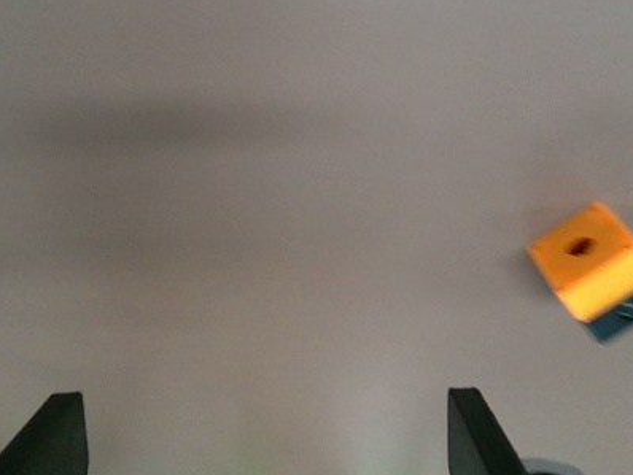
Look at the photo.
[request] my fingertips and the orange cube at (597,269), less than 30 centimetres apart? Write 1 for yes and 0 for no.
[reply] 0
